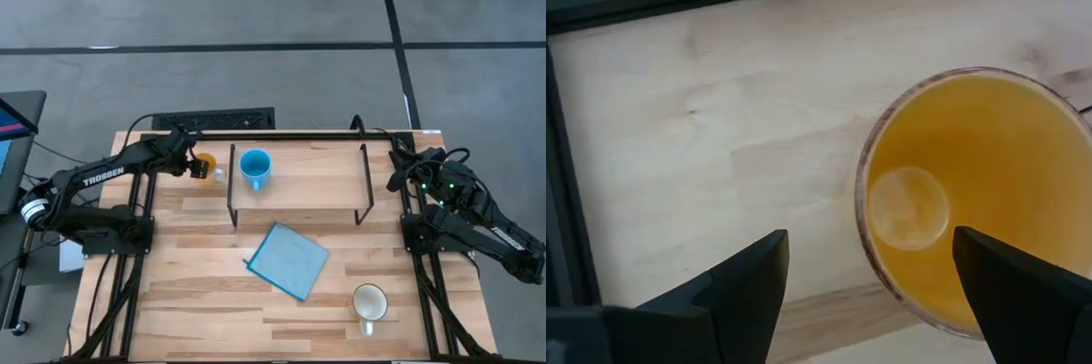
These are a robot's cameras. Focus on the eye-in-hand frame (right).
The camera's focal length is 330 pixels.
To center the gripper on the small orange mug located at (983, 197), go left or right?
Going by the photo, right.
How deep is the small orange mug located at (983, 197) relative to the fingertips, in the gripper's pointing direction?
Still 5.9 centimetres.
